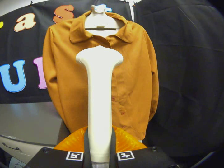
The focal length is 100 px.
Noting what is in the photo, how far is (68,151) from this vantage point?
0.205 feet

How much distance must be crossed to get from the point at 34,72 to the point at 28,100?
32.2 centimetres

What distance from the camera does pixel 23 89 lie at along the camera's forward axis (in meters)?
0.659

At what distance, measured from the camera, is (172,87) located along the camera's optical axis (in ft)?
2.222

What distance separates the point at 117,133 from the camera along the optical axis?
0.367 ft

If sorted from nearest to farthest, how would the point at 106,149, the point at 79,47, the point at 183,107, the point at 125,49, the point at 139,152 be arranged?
1. the point at 139,152
2. the point at 106,149
3. the point at 79,47
4. the point at 125,49
5. the point at 183,107

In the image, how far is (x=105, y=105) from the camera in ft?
0.403

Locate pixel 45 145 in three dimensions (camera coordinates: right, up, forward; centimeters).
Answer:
(-17.7, -20.0, 18.6)

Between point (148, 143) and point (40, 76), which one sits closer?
point (40, 76)

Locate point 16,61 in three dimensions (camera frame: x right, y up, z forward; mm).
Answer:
(-828, 234, 568)

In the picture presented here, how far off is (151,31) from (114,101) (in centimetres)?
84.8

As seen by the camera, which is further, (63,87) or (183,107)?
(183,107)

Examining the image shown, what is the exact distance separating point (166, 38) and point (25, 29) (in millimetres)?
1226

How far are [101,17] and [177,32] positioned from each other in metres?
0.590

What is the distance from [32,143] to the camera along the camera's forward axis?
177mm

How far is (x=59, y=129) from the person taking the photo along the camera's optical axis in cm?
26.1

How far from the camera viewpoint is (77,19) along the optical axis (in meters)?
0.275
